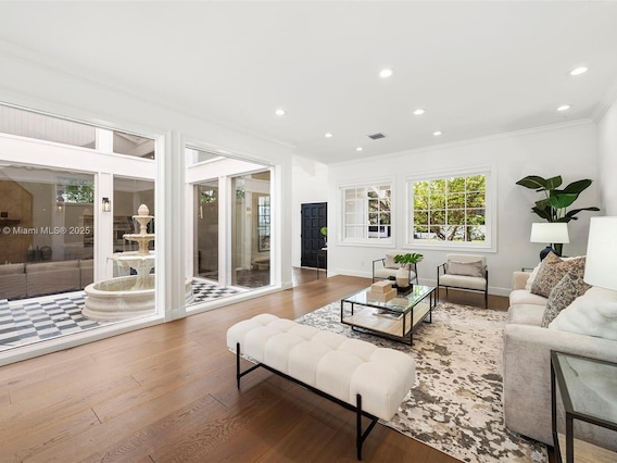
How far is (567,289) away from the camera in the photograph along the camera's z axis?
1.99 m

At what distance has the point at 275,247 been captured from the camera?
529 centimetres

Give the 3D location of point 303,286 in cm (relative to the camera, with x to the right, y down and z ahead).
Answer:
(-12, 112, 569)

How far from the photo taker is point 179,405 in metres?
1.89

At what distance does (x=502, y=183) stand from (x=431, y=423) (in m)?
4.49

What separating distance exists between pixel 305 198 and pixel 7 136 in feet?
21.6

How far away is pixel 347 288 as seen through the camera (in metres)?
5.39

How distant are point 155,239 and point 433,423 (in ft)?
11.3

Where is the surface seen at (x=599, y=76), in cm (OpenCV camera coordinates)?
(303, -162, 303)

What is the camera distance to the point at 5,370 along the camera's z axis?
7.50ft

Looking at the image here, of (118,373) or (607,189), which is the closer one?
(118,373)

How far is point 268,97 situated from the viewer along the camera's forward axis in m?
3.37

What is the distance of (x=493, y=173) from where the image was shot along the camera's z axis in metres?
4.95

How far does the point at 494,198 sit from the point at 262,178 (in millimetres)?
4258

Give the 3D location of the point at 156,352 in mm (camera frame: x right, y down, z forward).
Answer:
(-1484, 1182, 2658)

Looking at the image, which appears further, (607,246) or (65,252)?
(65,252)

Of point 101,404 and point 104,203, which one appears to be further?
point 104,203

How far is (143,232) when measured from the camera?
3.91 metres

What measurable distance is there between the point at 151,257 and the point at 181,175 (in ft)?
4.22

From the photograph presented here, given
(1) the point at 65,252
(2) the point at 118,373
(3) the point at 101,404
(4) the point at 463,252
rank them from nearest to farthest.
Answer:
(3) the point at 101,404, (2) the point at 118,373, (1) the point at 65,252, (4) the point at 463,252

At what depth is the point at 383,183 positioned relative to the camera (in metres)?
6.22

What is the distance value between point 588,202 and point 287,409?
5176 millimetres

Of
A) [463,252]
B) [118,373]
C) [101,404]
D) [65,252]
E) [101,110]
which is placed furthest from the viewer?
[463,252]
